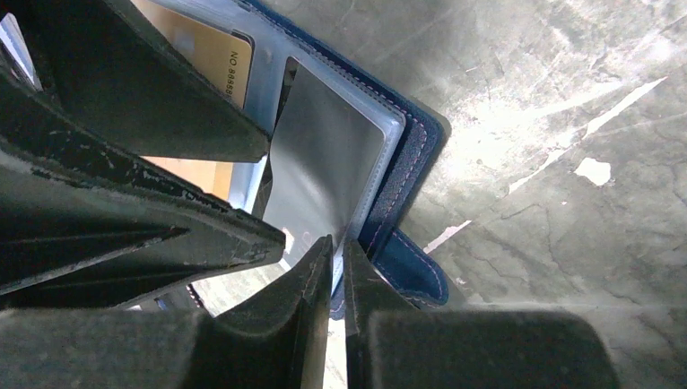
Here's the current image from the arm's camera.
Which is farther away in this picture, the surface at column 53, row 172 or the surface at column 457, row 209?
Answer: The surface at column 457, row 209 is the more distant one.
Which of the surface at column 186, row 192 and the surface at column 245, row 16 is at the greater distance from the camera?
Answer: I think the surface at column 245, row 16.
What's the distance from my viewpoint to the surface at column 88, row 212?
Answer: Depth: 98 mm.
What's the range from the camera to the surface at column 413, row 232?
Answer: It's 136 mm away.
